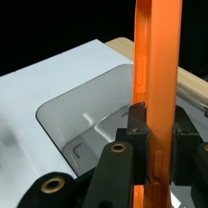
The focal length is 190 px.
Prompt: How much distance separates the camera from the spot at (44, 83)?
1: 65.5 inches 2: 34.9 inches 3: 9.9 inches 4: 18.6 inches
Response: 4: 18.6 inches

Prompt: Tell me how far into the scene the spot at (40, 155) sits, measured from the camera.
1: 13.2 inches 2: 6.5 inches
Response: 1: 13.2 inches

Prompt: Report the point-to-point distance between the spot at (30, 177) and the spot at (112, 75).
1: 20.4 inches 2: 12.8 inches 3: 32.5 inches 4: 8.1 inches
Response: 4: 8.1 inches

Prompt: What's the depth of the spot at (48, 159) in this frame?
1: 7.3 inches 2: 12.9 inches
Response: 2: 12.9 inches

Prompt: Taking the spot at (18, 136) as the reference, how far behind it is the spot at (200, 28) in depth?
1: 34.0 inches 2: 49.1 inches
Response: 1: 34.0 inches

Prompt: how about the spot at (112, 75), is it farther than 6 inches from the camera
1: Yes 2: No
Response: 1: Yes

Prompt: Estimate depth: the spot at (30, 177).
1: 12.2 inches 2: 8.5 inches 3: 5.9 inches
Response: 1: 12.2 inches

